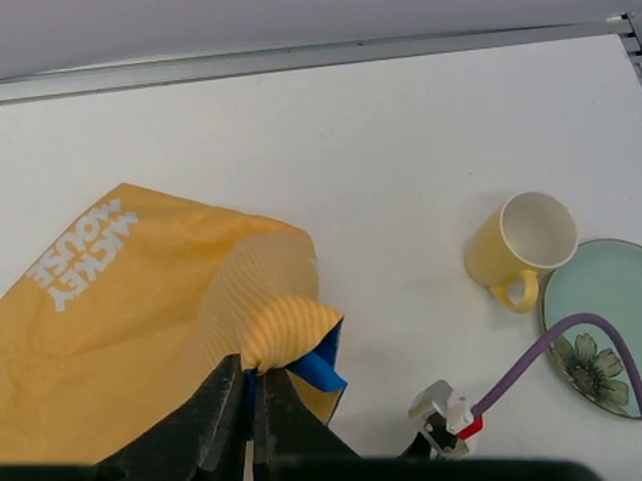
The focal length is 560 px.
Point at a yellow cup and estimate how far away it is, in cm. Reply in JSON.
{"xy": [528, 238], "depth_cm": 57.1}
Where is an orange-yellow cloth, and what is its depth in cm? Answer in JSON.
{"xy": [158, 287], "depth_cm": 56.3}
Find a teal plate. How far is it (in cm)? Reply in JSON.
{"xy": [619, 281], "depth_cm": 62.9}
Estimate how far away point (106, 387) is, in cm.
53.2
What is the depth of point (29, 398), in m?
0.528
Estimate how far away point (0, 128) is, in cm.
60.2
